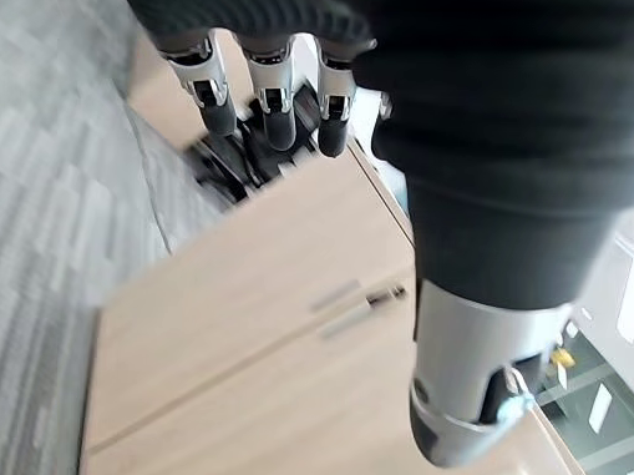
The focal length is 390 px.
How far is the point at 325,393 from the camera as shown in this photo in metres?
0.58

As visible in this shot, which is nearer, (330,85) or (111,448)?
(330,85)

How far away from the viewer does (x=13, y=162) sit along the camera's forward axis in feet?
3.63

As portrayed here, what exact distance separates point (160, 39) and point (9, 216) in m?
1.16

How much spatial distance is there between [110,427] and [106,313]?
281 mm

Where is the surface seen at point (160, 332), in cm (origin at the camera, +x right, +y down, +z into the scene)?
(-32.6, 19.6, 80.6)

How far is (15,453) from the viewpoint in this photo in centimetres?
71.4

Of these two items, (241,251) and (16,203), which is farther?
(16,203)

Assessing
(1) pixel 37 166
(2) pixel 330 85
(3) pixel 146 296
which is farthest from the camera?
(1) pixel 37 166

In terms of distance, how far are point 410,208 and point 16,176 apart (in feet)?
4.43

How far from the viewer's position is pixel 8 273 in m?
0.90

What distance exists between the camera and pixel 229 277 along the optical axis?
0.80 m

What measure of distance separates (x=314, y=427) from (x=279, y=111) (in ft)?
1.65

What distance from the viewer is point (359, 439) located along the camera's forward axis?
20.53 inches

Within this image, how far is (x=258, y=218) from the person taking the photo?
2.796 ft

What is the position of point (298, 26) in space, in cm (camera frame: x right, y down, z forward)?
(-0.4, -4.1, 7.8)

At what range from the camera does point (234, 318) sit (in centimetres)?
73.5

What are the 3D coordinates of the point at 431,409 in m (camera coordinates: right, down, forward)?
(0.023, 0.034, 0.079)

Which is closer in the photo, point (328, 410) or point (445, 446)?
point (445, 446)

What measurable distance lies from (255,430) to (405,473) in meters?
0.23

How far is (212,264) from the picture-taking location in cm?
84.1

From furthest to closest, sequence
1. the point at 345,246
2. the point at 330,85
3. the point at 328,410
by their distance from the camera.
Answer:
the point at 345,246 → the point at 328,410 → the point at 330,85

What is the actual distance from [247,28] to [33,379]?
100.3cm
